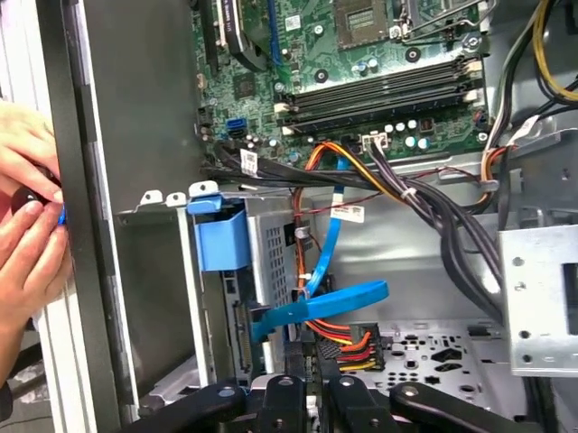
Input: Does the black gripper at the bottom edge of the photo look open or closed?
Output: mostly closed
Input: Does the camera see pixel (473, 413) from a shorter distance than the white label at (345, 214)?
Output: yes
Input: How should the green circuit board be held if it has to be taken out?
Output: gently, by its edges
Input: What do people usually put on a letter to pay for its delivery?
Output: a postage stamp
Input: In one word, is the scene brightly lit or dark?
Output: bright
